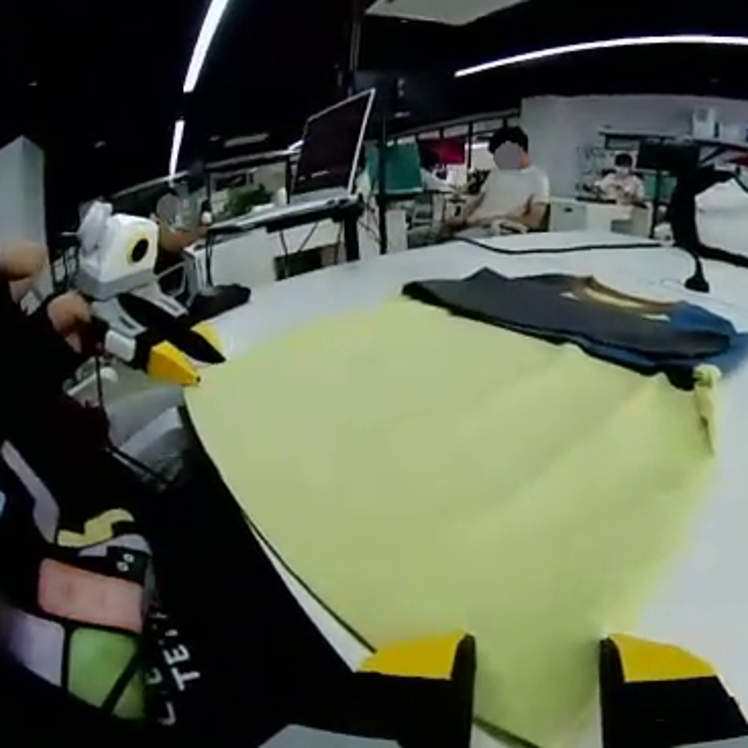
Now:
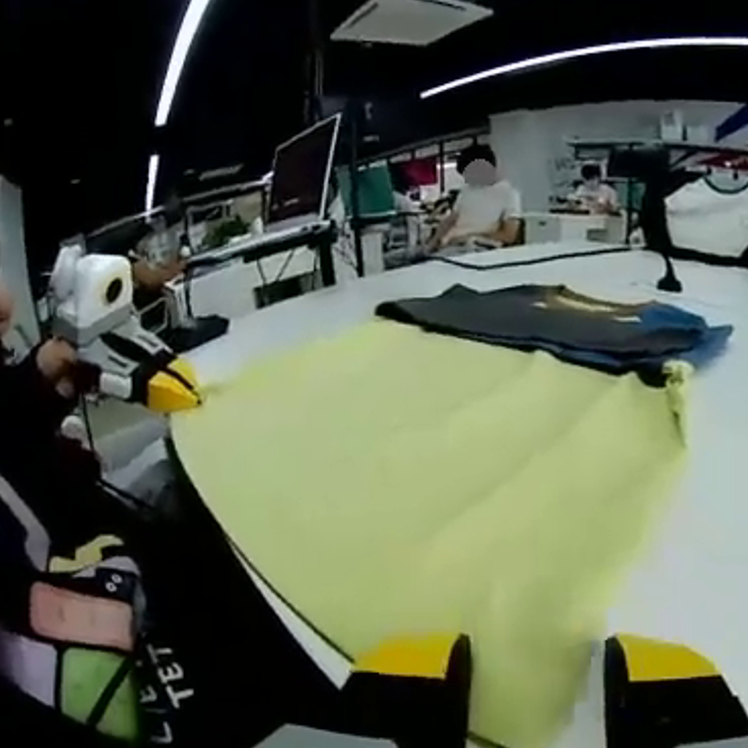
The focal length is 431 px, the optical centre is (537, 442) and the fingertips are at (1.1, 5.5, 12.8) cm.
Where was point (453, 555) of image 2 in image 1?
[479, 548]
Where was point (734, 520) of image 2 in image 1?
out of view
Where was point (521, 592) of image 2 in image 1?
[548, 590]
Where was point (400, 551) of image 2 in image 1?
[425, 540]
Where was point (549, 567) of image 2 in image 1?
[576, 566]
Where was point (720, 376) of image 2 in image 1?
[747, 382]
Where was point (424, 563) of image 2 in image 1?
[448, 553]
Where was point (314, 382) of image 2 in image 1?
[339, 359]
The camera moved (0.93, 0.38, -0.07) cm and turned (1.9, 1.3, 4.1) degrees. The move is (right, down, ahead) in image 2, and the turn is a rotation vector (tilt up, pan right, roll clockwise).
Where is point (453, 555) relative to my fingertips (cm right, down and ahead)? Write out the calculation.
Same point in image 1: (479, 548)
Lens distortion: too large to triangulate
Depth ≈ 15.2 cm
Right of the camera ≈ -3.1 cm
Down from the camera ≈ 4.1 cm
From the fingertips = (right, down, depth) − fingertips = (-3.1, 4.1, 15.2) − (1.1, 5.5, 12.8) = (-4.2, -1.4, 2.4) cm
Between the fingers? no
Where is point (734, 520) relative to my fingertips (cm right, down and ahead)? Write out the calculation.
Same point in image 1: out of view, so can't triangulate
Depth ≈ 17.1 cm
Right of the camera ≈ 8.6 cm
Down from the camera ≈ 3.4 cm
From the fingertips = (right, down, depth) − fingertips = (8.6, 3.4, 17.1) − (1.1, 5.5, 12.8) = (7.5, -2.1, 4.3) cm
Between the fingers? no
